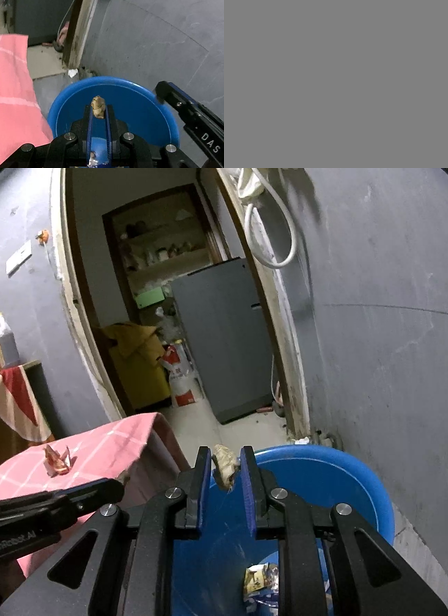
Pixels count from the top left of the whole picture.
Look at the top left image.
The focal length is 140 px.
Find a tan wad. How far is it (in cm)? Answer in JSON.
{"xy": [98, 107], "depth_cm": 12.6}
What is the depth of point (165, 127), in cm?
27.2
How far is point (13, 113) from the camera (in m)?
0.11
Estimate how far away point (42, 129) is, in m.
0.12
